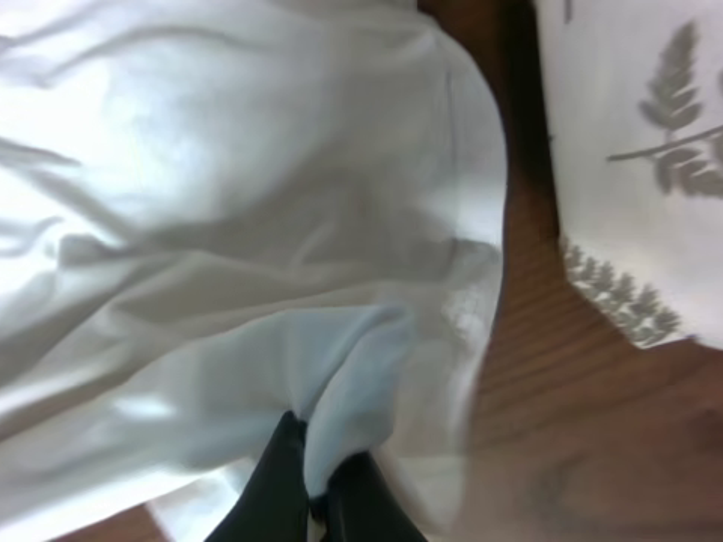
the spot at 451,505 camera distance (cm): 22.2
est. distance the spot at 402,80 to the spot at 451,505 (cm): 18.5
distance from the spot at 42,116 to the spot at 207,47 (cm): 8.0
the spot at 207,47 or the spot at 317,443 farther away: spot at 207,47
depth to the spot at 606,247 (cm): 17.7
